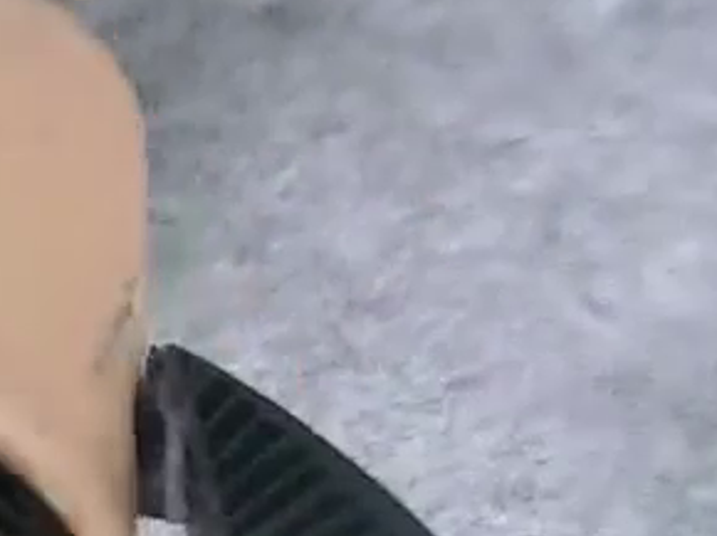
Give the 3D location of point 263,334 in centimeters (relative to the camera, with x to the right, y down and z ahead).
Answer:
(-1.6, 1.1, 18.8)

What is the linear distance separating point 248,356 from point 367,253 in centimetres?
2.7

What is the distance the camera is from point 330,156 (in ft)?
0.580

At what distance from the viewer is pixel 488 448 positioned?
0.205 m

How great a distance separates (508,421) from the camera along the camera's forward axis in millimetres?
203

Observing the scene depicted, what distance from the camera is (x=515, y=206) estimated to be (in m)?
0.186

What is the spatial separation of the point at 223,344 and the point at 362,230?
0.100ft

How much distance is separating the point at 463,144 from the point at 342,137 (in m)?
0.019

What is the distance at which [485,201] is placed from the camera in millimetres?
184

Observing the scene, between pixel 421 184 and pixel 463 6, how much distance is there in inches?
1.15

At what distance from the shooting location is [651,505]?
21.5cm

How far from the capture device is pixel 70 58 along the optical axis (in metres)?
0.153

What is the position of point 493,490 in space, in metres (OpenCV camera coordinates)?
(0.024, 0.040, 0.208)

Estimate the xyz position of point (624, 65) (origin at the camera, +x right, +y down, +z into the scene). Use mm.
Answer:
(41, -32, 179)

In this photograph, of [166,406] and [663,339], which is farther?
[663,339]

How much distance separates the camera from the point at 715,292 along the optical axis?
0.651 ft

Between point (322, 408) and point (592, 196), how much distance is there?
5.8 centimetres

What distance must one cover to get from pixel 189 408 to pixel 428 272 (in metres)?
0.079

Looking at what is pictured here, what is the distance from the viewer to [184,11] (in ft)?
0.532
